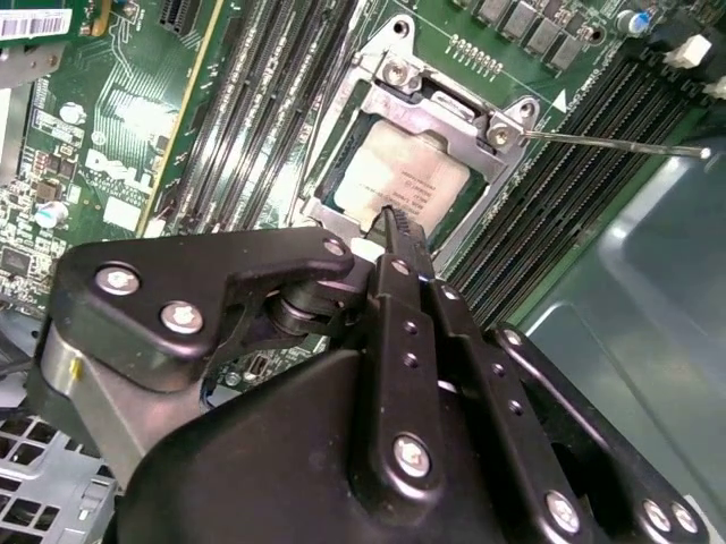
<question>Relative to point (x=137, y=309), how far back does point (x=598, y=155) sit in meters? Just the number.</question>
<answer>0.108</answer>
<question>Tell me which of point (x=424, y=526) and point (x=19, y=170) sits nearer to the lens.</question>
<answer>point (x=424, y=526)</answer>
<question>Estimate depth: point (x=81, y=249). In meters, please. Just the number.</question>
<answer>0.075</answer>
